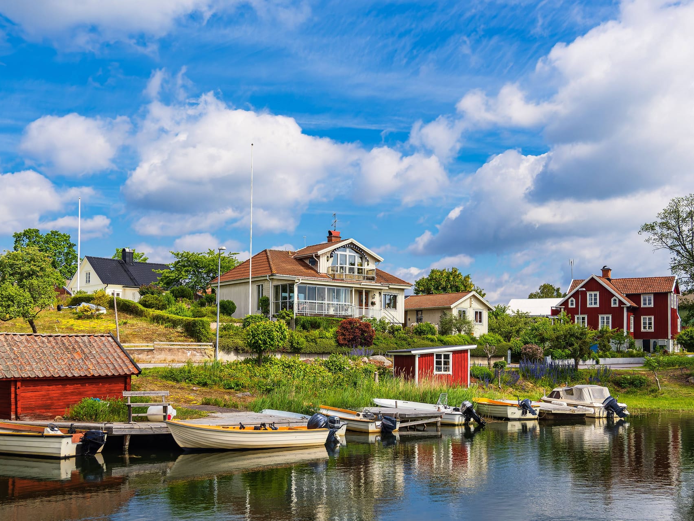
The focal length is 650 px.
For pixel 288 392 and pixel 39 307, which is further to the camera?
pixel 39 307

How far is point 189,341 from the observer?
40.9 meters

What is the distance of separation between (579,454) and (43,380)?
19158 millimetres

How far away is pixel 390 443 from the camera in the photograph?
25239 millimetres

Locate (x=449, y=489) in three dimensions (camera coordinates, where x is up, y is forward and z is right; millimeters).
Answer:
(-6152, 17423, 2746)

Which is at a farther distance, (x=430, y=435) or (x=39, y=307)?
(x=39, y=307)

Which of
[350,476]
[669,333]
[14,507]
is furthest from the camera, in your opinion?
[669,333]

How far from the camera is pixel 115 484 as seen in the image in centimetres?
1722

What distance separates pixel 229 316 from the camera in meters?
50.7

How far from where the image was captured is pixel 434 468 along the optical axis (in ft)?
66.5

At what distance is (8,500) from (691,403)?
1494 inches

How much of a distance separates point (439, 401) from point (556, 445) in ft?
24.4

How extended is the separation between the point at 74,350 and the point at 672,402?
114ft

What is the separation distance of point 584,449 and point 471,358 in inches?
961

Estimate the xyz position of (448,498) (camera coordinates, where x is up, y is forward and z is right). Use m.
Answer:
(-6.04, 16.46, 2.57)

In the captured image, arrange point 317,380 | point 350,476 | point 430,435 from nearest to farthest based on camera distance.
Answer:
point 350,476 < point 430,435 < point 317,380

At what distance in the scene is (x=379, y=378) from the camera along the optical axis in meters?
36.6

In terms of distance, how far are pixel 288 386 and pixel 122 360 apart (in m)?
8.22

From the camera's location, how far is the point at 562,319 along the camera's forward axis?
62212 mm

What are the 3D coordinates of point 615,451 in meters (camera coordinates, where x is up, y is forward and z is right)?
(-7.03, 23.74, 9.88)

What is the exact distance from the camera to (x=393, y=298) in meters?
59.6

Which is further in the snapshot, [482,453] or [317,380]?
[317,380]

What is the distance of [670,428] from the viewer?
30132 mm
